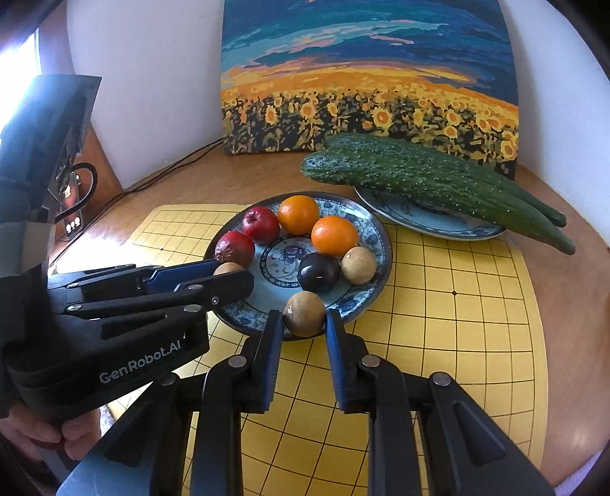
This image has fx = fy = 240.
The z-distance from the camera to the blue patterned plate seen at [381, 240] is 0.17 metres.
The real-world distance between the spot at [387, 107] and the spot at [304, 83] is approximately 0.13 metres.
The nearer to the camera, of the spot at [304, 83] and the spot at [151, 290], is the spot at [151, 290].
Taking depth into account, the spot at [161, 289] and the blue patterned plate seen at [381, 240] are 0.16 metres apart.
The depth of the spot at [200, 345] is 0.08 metres.
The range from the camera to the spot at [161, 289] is 0.13 metres.
